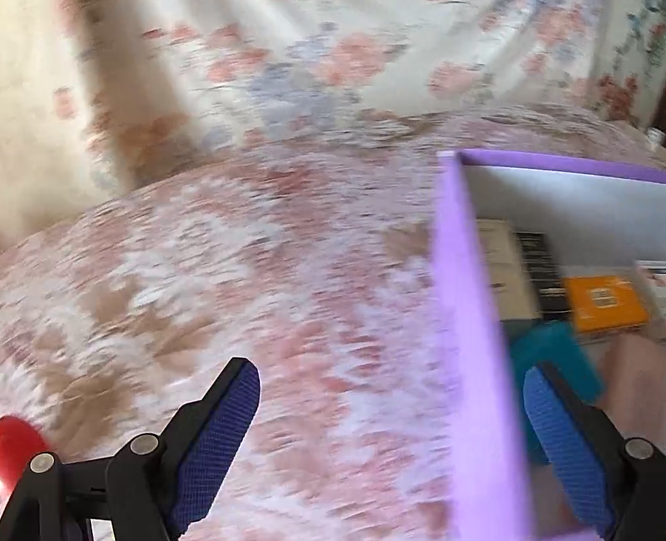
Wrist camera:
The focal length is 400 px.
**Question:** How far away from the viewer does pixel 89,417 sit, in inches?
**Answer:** about 10.3 inches

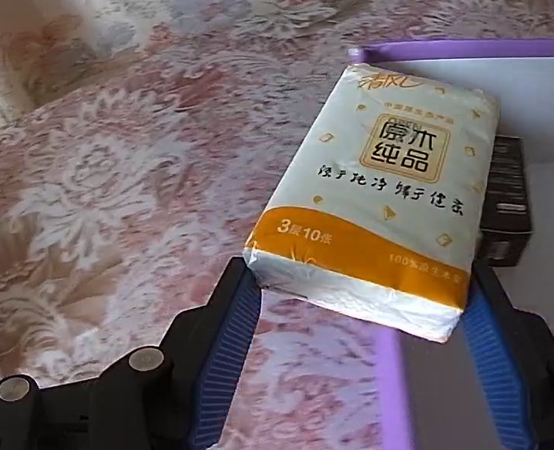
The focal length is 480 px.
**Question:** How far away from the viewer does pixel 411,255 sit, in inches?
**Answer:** about 4.0 inches

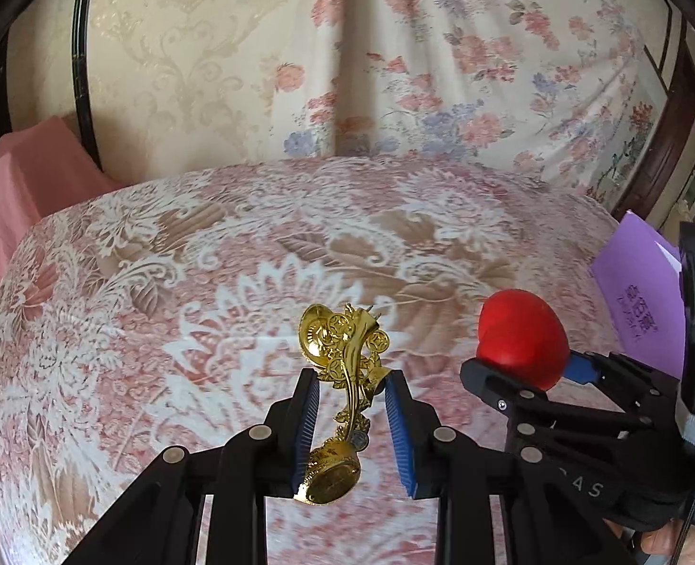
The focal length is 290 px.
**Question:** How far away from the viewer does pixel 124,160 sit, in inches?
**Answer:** about 20.3 inches

